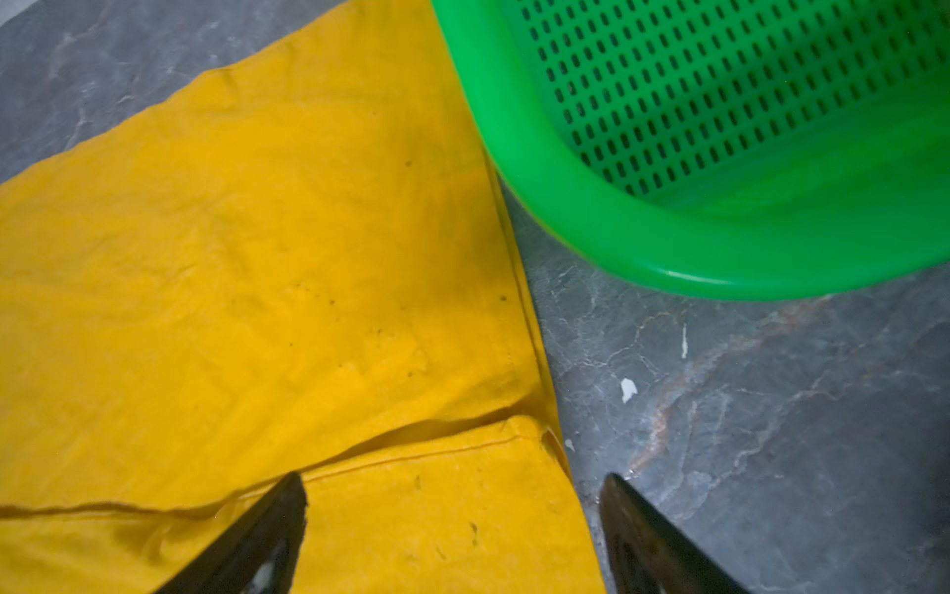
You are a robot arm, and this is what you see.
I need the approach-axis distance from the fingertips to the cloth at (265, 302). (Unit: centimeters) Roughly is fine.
12 cm.
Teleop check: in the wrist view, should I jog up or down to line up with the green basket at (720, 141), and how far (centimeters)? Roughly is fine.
Up: 8 cm.
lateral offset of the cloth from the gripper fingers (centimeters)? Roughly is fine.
Left: 12 cm.
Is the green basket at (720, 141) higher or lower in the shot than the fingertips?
Higher.
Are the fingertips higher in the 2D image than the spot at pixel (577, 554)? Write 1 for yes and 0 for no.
1.
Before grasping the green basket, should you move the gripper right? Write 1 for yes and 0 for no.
1
